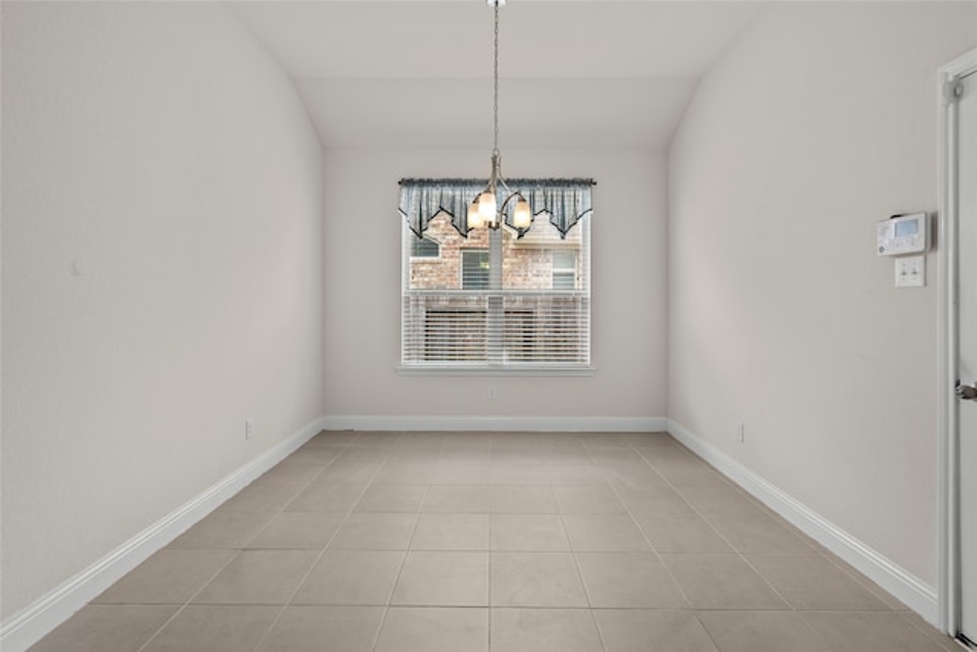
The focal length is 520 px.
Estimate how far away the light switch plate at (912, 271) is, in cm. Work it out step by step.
Edges: (910, 255), (910, 287)
Physical span ≈ 12.5 cm
Span in the image = 287 − 255 = 32 px
Depth = focal length × physical span / span in the image = 520 × 12.5 / 32 = 203.1 cm
